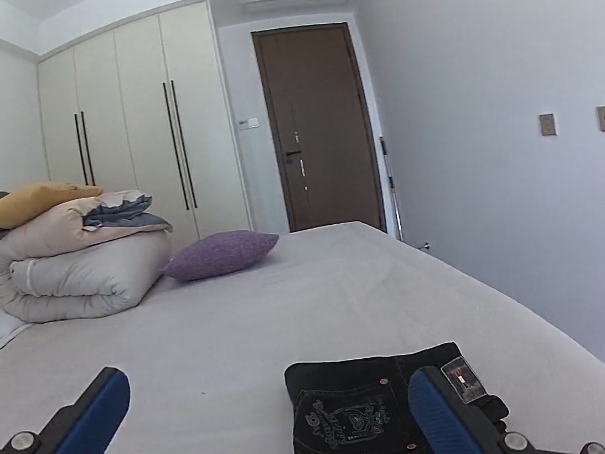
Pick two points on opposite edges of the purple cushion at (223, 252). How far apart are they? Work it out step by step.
Actual size ≈ 42.7 cm
Edge pixels: (166, 264), (276, 242)
Apparent size = √((276 - 166)² + (264 - 242)²) = 112 px
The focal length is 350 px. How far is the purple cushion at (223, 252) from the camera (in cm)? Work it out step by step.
Depth = focal length · actual size / apparent size = 350 · 42.7 / 112 = 133.4 cm
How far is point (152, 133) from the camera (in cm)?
249.2
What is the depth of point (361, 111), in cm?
302.0
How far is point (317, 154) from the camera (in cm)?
312.1
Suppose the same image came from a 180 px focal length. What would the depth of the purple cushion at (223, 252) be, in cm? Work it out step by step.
Depth = focal length · actual size / apparent size = 180 · 42.7 / 112 = 68.6 cm
